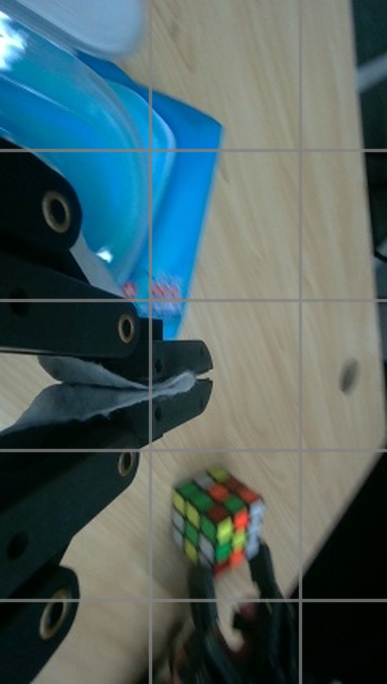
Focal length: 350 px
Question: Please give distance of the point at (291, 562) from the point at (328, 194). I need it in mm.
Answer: Straight line: 492 mm.

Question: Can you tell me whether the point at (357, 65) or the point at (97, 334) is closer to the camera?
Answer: The point at (97, 334) is closest.

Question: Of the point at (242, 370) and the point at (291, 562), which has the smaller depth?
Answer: The point at (242, 370), I think.

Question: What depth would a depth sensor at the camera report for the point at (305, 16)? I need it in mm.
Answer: Looks like 273 mm.

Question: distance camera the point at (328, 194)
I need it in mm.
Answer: Approximately 348 mm.

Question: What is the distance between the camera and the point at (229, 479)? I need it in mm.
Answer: It's 319 mm away.

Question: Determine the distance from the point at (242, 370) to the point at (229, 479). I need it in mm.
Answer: 101 mm or so.

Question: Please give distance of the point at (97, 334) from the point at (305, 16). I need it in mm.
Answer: Somewhere around 345 mm.

